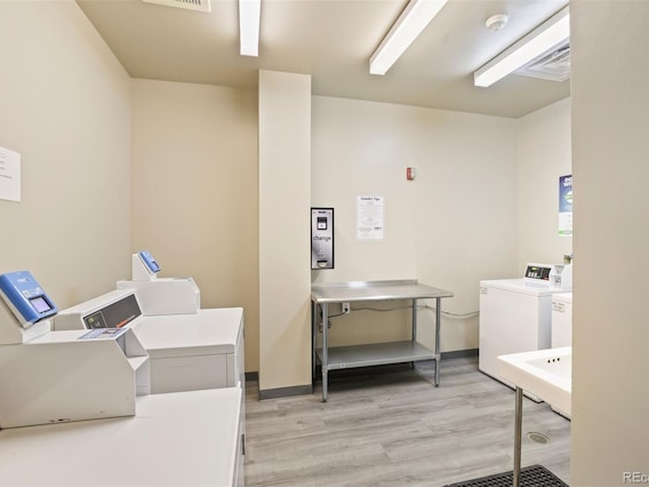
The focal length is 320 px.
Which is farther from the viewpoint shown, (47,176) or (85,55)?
(85,55)

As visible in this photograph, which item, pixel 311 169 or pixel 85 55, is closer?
pixel 85 55

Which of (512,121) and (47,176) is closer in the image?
(47,176)

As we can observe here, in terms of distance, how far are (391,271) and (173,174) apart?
2236 millimetres

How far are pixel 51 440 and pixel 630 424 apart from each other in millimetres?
1445

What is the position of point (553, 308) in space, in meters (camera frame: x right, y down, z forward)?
(1.82, 0.51, 2.47)

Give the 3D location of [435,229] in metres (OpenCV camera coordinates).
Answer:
(1.20, -0.15, 3.36)

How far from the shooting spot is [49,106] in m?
1.58

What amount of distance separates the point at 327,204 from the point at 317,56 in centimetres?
124

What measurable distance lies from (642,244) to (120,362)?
138 cm

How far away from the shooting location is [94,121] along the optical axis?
202cm

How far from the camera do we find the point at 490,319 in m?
3.00

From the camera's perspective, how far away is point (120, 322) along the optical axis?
1.61 meters

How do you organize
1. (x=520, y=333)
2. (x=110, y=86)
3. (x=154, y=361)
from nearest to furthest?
(x=154, y=361), (x=110, y=86), (x=520, y=333)

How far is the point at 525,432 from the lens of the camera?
214cm

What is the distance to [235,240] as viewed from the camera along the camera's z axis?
289 centimetres

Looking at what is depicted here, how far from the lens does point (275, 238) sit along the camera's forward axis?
264 centimetres

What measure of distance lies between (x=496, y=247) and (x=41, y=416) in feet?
12.6

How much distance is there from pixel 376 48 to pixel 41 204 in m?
2.19

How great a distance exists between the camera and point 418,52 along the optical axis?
226 cm

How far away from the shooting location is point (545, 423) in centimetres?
224

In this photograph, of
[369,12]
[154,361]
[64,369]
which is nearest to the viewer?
[64,369]

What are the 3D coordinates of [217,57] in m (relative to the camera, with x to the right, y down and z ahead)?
(-0.79, -1.38, 2.36)
